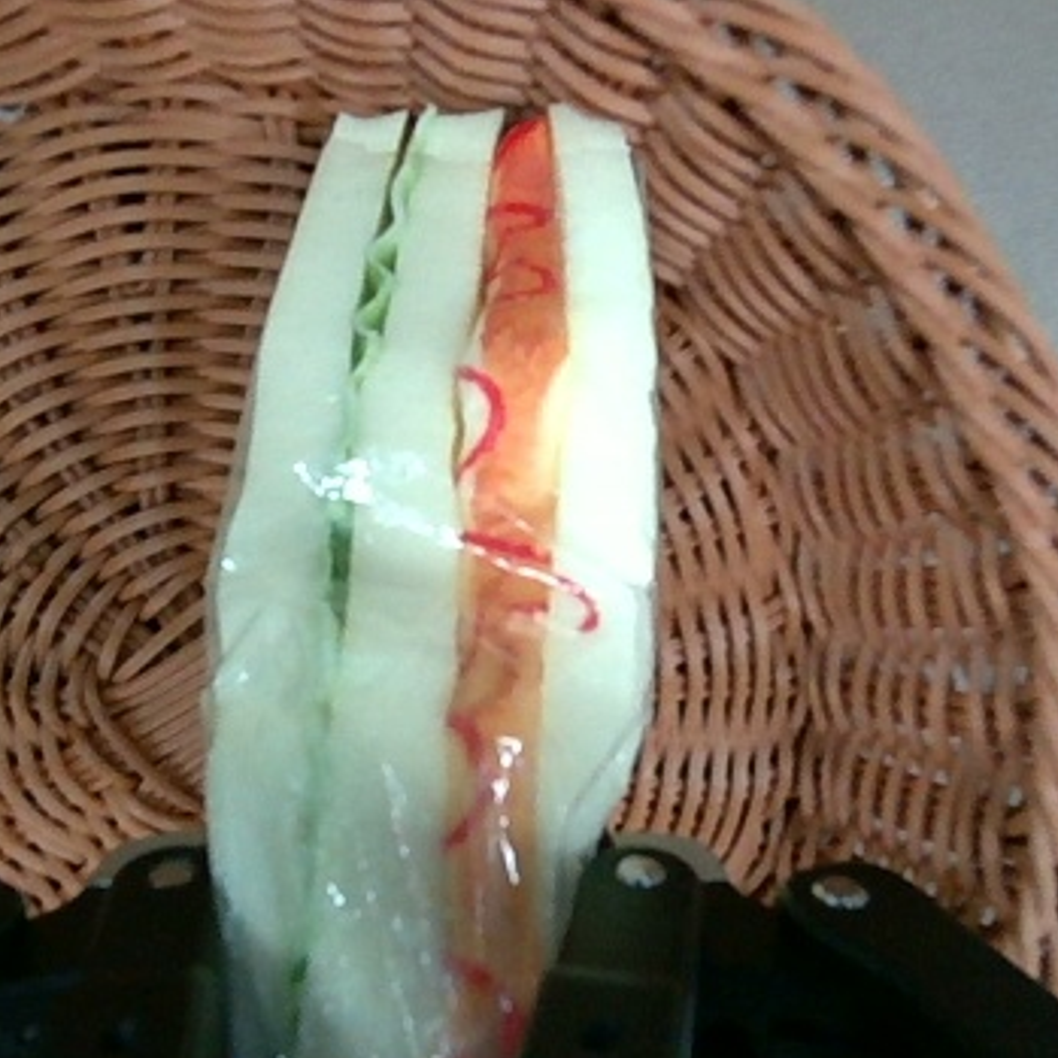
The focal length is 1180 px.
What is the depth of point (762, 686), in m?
0.216
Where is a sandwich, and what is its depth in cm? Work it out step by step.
Position in the image: (450, 595)
Opposite edges: (213, 613), (653, 623)
Size in pixels = √((653 − 213)² + (623 − 613)²) = 440 px
Real size ≈ 4.8 cm
Depth = focal length × real size / size in pixels = 1180 × 4.8 / 440 = 12.9 cm
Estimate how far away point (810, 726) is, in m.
0.220
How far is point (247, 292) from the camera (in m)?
0.202
